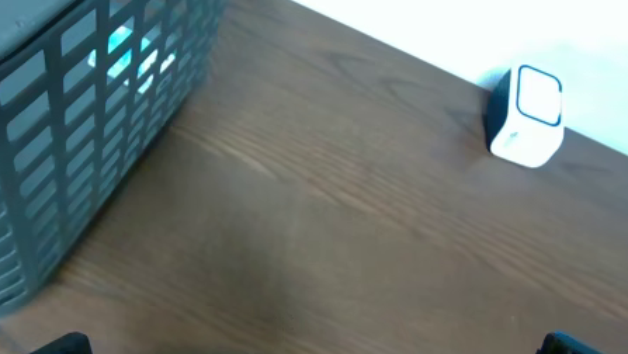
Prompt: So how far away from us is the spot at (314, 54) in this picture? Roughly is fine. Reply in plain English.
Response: Its depth is about 649mm.

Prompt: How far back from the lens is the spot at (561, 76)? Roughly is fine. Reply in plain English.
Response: Maybe 695mm.

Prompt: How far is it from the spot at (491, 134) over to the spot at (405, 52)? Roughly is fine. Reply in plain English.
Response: Close to 190mm.

